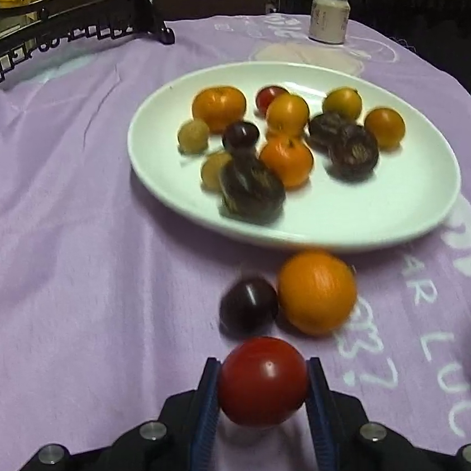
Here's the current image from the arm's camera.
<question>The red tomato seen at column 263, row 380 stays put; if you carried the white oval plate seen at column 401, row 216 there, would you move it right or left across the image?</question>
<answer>left</answer>
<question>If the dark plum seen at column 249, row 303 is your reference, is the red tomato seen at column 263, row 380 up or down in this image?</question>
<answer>down</answer>
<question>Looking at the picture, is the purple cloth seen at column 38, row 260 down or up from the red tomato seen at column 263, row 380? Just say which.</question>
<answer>up</answer>
